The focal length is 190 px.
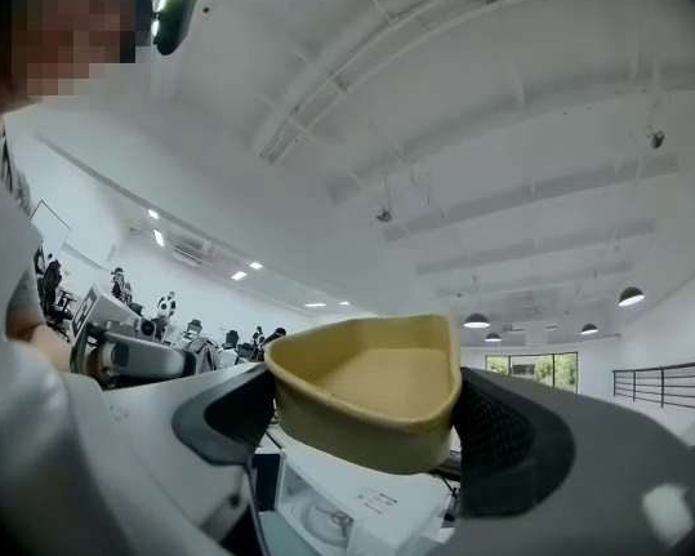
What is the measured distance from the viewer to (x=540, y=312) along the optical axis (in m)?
4.352

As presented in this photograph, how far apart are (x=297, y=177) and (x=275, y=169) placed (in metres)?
0.363

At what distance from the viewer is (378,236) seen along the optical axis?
399.0 centimetres

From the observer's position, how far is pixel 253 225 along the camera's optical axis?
230.0 cm

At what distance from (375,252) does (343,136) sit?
2.315m

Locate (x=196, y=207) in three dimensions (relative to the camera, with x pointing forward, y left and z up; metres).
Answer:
(1.819, 1.679, 0.769)

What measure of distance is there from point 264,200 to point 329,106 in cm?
140.6

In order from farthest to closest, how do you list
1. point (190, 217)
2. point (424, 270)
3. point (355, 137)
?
1. point (424, 270)
2. point (355, 137)
3. point (190, 217)

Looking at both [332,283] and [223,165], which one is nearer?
[223,165]

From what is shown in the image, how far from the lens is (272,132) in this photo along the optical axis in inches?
78.91

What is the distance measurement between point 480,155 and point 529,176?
34.11 inches

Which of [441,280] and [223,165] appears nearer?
[223,165]

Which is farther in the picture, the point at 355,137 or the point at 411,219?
the point at 411,219

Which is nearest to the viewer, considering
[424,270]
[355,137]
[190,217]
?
[190,217]

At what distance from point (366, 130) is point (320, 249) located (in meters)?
1.793

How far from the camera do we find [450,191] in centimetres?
264.4

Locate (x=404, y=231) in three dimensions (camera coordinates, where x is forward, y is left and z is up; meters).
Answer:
(3.742, -1.130, 0.934)

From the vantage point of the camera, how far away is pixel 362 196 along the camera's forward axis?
9.966 ft

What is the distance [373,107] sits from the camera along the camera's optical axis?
68.74 inches

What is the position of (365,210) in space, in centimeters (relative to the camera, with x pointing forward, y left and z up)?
(338.1, -31.5, 120.6)

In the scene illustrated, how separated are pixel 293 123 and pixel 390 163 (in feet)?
4.479

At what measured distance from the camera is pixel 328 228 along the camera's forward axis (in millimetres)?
3153

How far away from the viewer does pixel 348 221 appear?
3490mm
